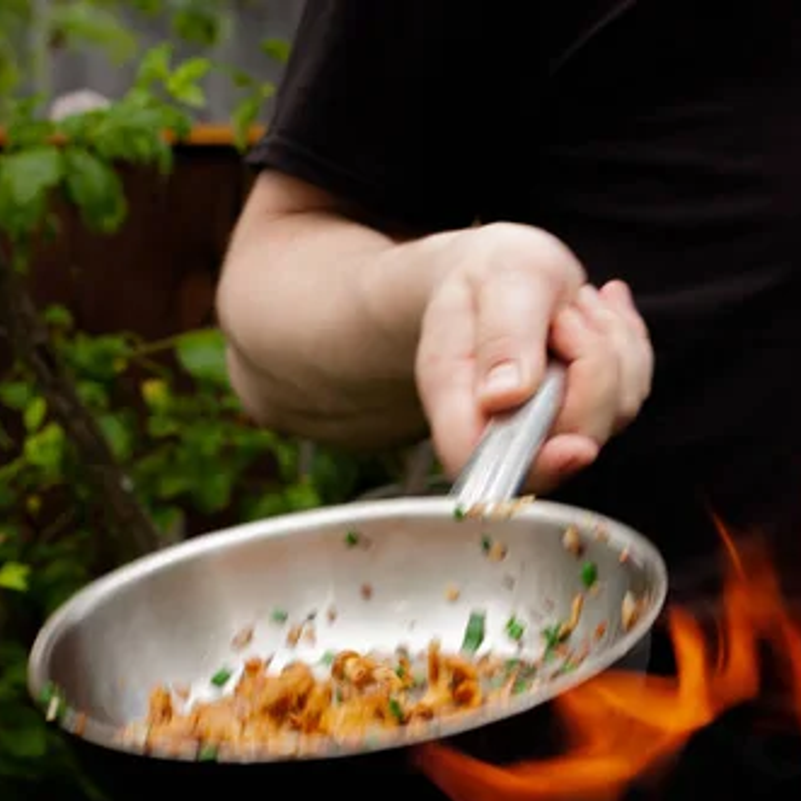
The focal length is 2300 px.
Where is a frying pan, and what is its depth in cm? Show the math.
Pixel: (342, 611)
Edges: (66, 732), (642, 538)
Size in pixels = √((642 − 66)² + (732 − 538)²) = 608 px
Physical size ≈ 24.5 cm
Depth = focal length × physical size / size in pixels = 2300 × 24.5 / 608 = 92.7 cm
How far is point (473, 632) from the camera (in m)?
0.971
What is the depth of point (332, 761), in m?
0.764
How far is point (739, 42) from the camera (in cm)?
103.1
